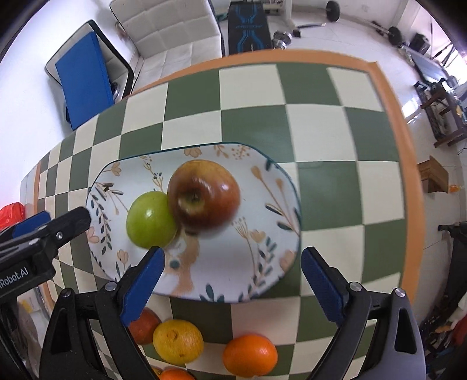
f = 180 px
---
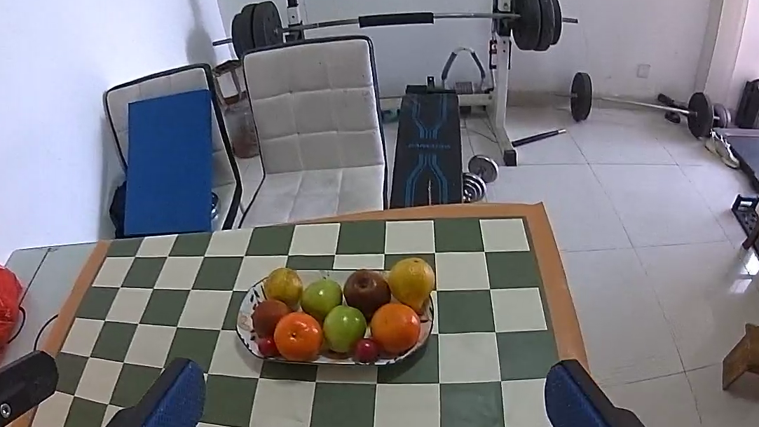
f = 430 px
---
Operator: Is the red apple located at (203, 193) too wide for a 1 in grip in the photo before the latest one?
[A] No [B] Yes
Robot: [B]
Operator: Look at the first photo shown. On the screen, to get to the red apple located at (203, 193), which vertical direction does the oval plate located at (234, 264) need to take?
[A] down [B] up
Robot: [B]
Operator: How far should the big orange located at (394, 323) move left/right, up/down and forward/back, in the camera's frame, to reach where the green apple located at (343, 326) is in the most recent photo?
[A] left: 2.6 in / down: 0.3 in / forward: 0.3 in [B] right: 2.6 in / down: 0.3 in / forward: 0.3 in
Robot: [A]
